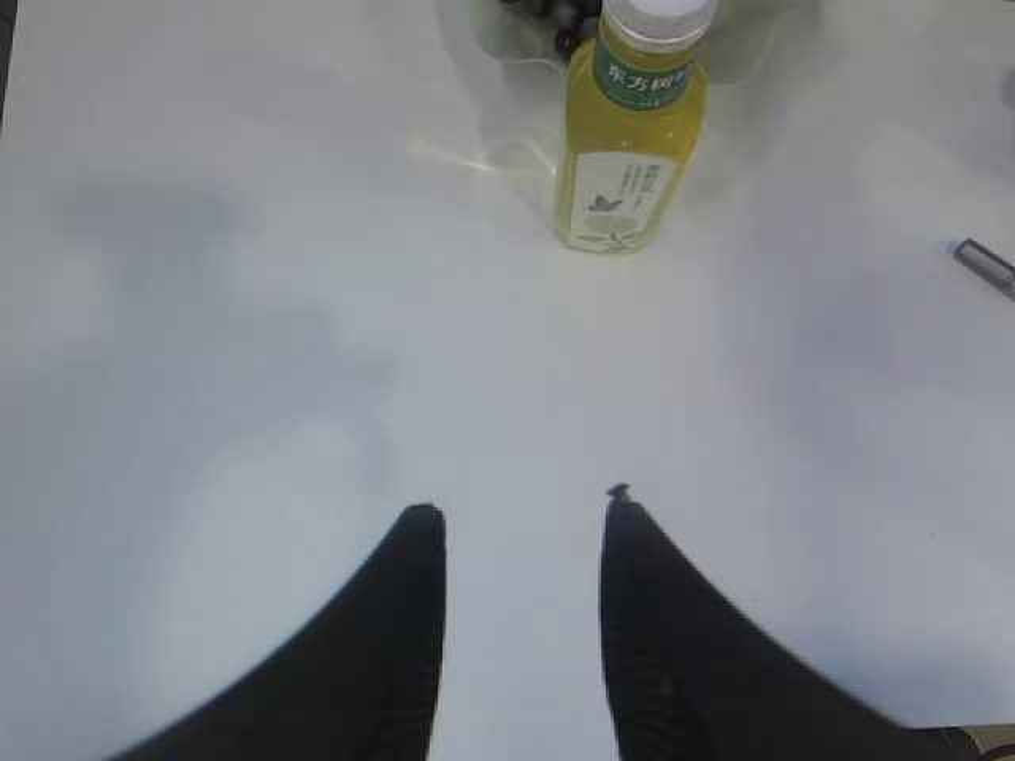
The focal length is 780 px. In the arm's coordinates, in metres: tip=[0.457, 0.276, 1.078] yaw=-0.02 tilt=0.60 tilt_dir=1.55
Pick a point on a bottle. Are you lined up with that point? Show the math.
Bottle: at (636, 80)
Where the gripper would land if it went straight down: (513, 543)
Offset right in the image ≈ 0.045 m
Offset up in the image ≈ 0.177 m
Image right, in the arm's axes = (cos(yaw), sin(yaw)) = (cos(-0.02), sin(-0.02)) = (1.000, -0.020)
Image up, in the arm's axes = (-sin(yaw), cos(yaw)) = (0.020, 1.000)
Move = offset right · image right + offset up · image up = 0.045 · (1.000, -0.020) + 0.177 · (0.020, 1.000) = (0.049, 0.176) m
Target = tip + move = (0.457, 0.276) + (0.049, 0.176) = (0.506, 0.452) m
Distance to move = √(0.049² + 0.176²) = 0.183 m
Lined up (within 0.02 m)? 0.183 ≥ 0.02, so no
